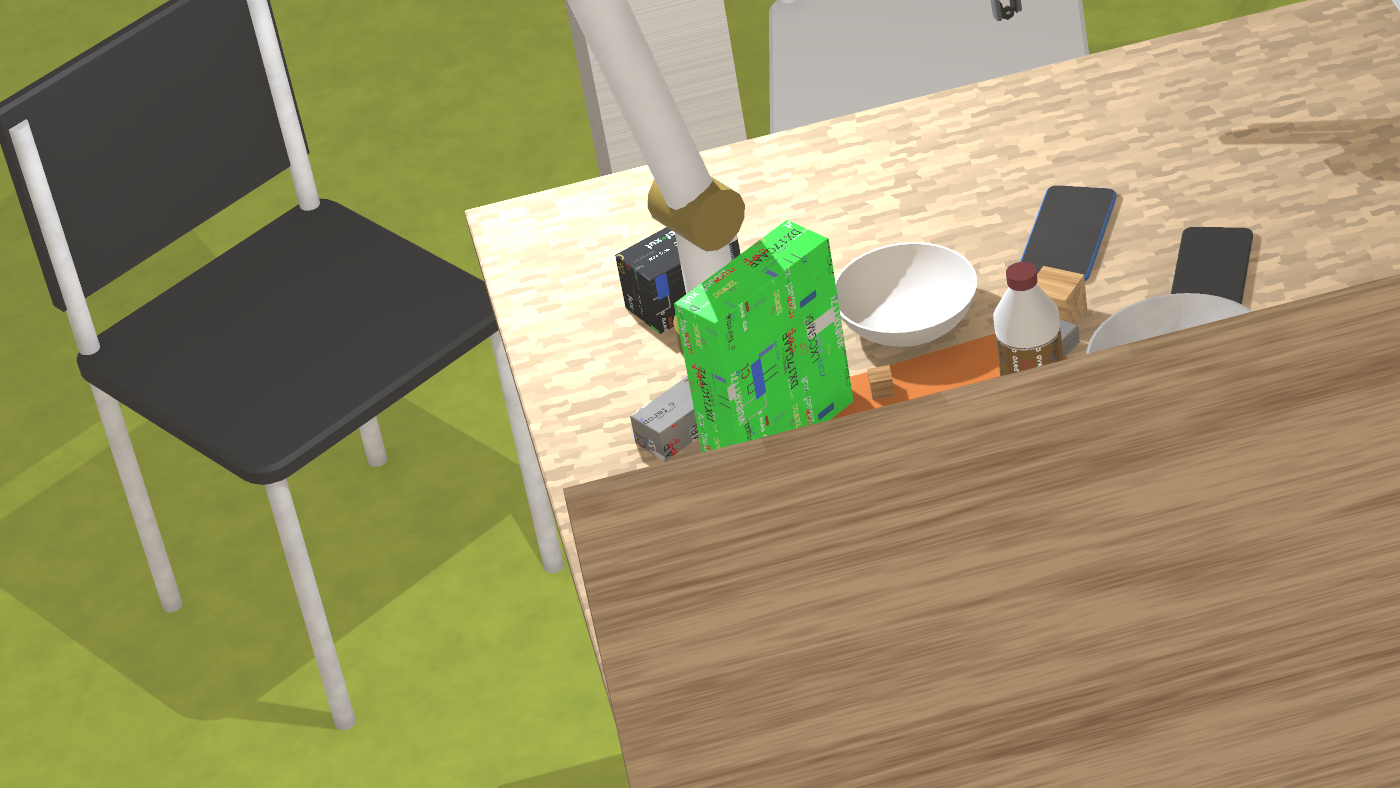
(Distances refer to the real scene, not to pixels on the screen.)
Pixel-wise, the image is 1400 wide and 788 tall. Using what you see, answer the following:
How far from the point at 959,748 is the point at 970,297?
662 mm

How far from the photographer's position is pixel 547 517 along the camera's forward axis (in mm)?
4832

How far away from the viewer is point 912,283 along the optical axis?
3.769 metres

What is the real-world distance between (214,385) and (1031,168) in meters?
1.204

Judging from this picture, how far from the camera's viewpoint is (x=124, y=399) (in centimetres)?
459.3

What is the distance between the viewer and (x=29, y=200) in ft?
14.774

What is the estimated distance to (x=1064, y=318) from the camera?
3670 millimetres

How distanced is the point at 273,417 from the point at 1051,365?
176.1cm

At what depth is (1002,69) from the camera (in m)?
4.860

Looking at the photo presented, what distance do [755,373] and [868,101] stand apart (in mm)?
1396

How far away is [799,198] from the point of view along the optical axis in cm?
393.9

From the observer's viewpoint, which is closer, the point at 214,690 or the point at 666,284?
the point at 666,284

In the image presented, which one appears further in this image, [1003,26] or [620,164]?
[620,164]

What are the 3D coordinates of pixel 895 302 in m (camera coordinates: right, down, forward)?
(0.206, -0.096, 3.761)

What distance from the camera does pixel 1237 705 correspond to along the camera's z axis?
126.29 inches

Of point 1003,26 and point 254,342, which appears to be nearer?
point 254,342

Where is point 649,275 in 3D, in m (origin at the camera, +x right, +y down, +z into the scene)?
(-0.053, -0.124, 3.747)
